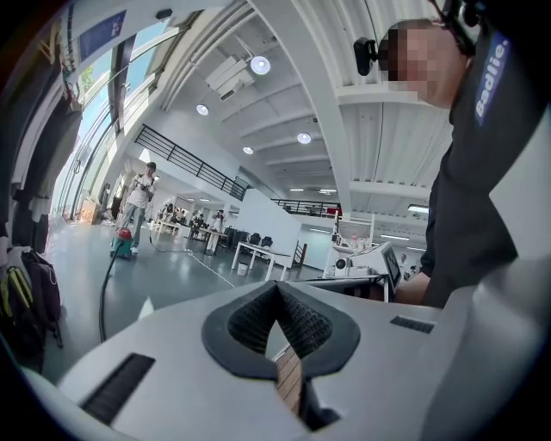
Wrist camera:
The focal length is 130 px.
The spot at pixel 205,128 is less than 800 cm from camera, true?
Options: Yes | No
Yes
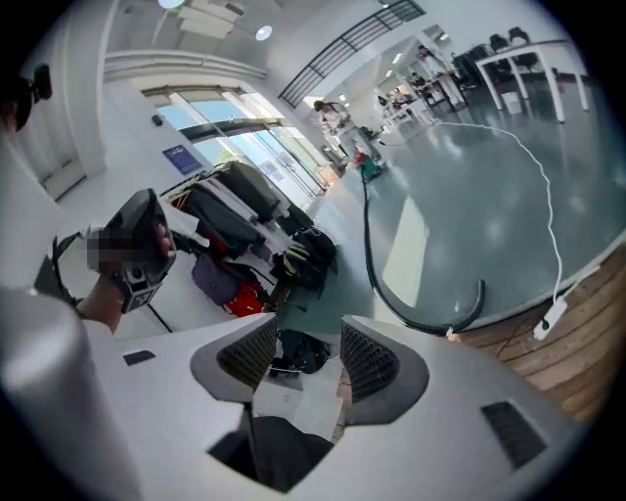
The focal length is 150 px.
The spot at pixel 225,241 is less than 210 cm from camera, true?
Options: Yes | No
Yes
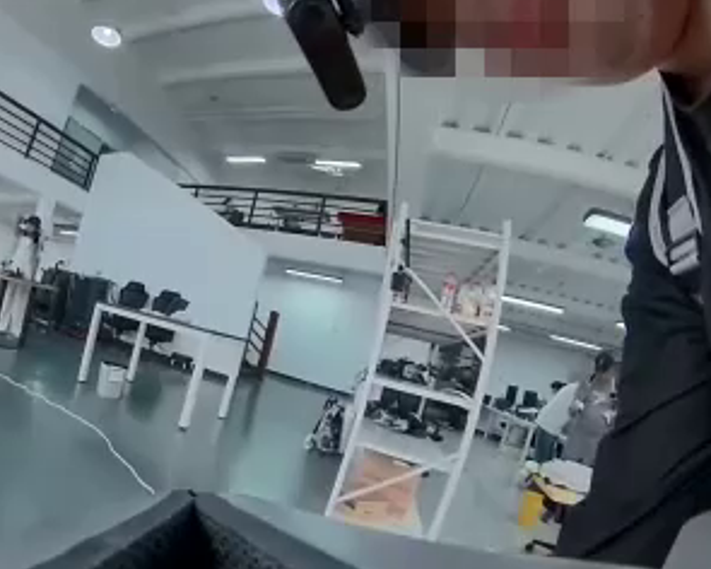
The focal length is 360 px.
The spot at pixel 345,415 is less than 100 cm from camera, true?
Options: No | Yes
No
